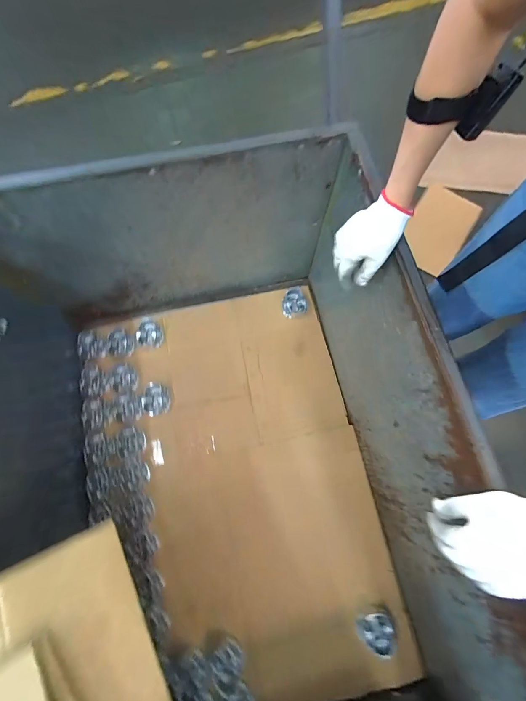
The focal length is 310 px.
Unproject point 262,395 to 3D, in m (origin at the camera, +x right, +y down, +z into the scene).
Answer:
(-0.001, 0.134, 0.906)

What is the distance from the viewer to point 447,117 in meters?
0.342

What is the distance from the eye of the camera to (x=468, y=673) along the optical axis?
51.6 cm

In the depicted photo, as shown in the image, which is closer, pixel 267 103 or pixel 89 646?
pixel 89 646

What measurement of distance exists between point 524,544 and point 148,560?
2.523 feet

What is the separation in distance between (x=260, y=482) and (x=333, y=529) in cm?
22.4

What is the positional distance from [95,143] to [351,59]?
122.3 centimetres

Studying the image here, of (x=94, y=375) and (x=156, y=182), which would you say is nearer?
(x=156, y=182)

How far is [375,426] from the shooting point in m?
0.677

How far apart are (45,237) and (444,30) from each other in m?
0.675

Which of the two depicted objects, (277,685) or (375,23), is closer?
(277,685)

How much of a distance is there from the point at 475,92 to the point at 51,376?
1020mm

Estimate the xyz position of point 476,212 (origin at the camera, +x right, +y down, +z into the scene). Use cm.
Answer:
(86.7, -56.0, 124.4)

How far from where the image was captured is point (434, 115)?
0.342 meters

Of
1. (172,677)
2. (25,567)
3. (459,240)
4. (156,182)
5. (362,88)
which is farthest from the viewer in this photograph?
(362,88)

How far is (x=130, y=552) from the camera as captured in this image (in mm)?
750

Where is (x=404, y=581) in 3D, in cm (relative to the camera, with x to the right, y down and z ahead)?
(31.9, 52.3, 69.3)

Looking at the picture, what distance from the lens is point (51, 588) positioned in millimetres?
360

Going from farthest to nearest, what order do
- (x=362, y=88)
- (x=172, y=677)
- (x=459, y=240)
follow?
(x=362, y=88) > (x=459, y=240) > (x=172, y=677)

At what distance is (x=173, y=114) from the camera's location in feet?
4.460

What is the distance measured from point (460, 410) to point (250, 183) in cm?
52.2

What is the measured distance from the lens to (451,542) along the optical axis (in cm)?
38.1

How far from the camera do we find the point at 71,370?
879mm
